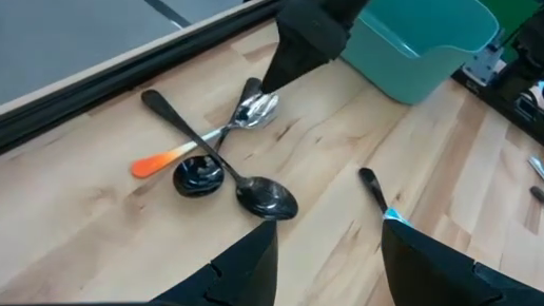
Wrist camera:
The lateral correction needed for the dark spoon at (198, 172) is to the left.
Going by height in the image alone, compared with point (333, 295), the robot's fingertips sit higher.
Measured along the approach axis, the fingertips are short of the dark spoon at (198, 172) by 201 millimetres.
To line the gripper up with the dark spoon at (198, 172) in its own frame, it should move 104 millimetres left and 49 millimetres down.
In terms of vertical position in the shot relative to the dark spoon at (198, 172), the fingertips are further down.
